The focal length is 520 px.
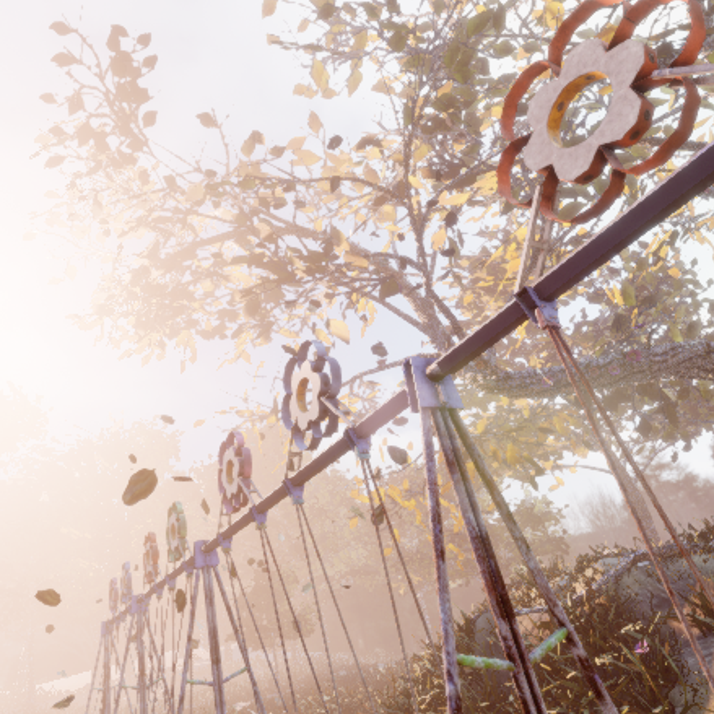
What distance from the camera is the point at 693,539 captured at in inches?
587

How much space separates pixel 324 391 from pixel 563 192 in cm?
1441

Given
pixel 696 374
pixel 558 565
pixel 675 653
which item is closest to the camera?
pixel 675 653

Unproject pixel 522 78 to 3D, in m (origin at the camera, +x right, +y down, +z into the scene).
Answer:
(1.01, -1.73, 3.56)

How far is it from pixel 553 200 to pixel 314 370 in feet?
9.43

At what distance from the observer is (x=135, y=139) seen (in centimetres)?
1819

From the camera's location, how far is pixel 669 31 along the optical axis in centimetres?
1365

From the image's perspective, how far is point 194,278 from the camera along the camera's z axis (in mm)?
21324

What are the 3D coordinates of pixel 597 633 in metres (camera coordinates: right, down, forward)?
(4.92, 5.79, 11.08)

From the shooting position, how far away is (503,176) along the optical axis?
3.64 meters

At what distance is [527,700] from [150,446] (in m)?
77.2

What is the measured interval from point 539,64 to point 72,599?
7050cm

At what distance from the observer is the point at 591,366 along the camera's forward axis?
16219 mm

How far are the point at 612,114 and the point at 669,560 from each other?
529 inches

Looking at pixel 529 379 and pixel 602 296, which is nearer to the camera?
pixel 529 379

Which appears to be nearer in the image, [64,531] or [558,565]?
[558,565]

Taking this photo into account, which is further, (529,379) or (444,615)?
(529,379)

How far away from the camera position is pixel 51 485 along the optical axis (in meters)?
61.4

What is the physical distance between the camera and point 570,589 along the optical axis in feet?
48.1

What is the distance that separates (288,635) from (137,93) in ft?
122

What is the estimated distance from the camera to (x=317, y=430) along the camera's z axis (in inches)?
214

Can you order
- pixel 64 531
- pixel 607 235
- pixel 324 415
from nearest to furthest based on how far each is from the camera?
1. pixel 607 235
2. pixel 324 415
3. pixel 64 531

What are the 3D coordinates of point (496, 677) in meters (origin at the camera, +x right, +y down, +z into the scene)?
(3.00, 7.07, 11.37)
